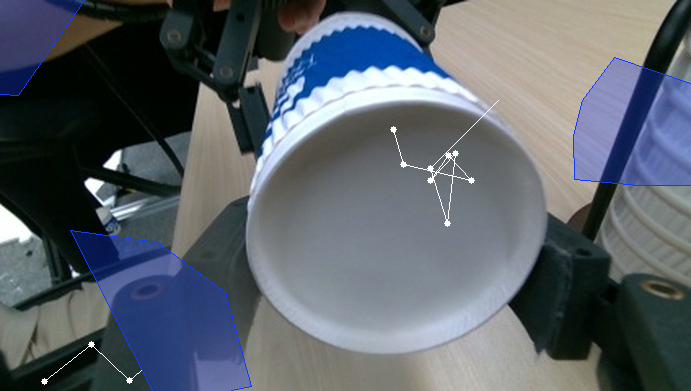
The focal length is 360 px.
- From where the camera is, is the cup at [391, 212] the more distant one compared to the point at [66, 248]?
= no
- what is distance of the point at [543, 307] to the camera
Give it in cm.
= 7.8
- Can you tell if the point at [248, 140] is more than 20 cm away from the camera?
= no
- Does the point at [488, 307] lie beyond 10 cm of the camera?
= no
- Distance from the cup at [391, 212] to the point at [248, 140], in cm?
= 8.0
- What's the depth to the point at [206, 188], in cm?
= 30.2
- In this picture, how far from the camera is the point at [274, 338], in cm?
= 19.2
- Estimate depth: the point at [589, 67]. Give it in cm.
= 32.9
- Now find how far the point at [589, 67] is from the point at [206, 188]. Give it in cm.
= 36.7
